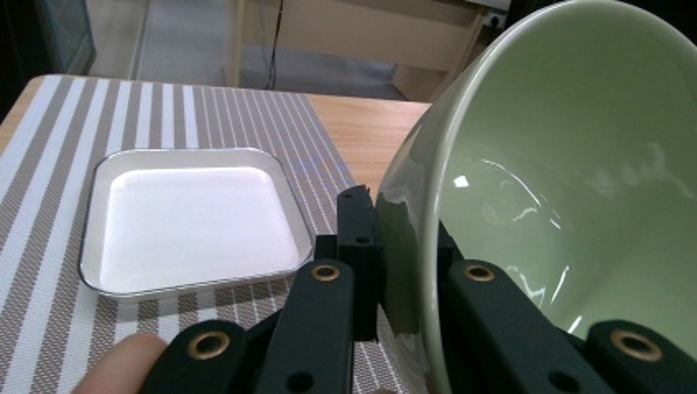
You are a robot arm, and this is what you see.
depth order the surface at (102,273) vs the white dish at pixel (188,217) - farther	The white dish at pixel (188,217).
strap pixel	Not in view.
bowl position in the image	(574,189)
